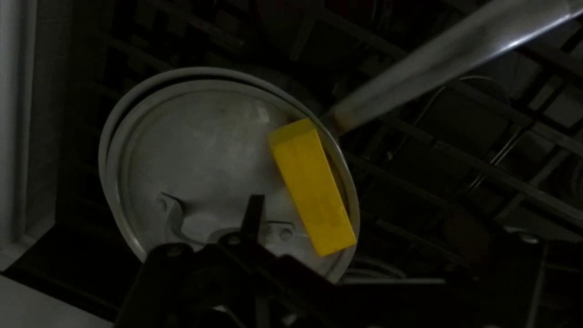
the surface at x=47, y=15 depth: 0.375 meters
depth to the surface at x=555, y=89: 0.296 meters
sensor-to-surface at x=51, y=166 distance: 0.499 meters
the surface at x=241, y=207 range from camera: 0.238 meters
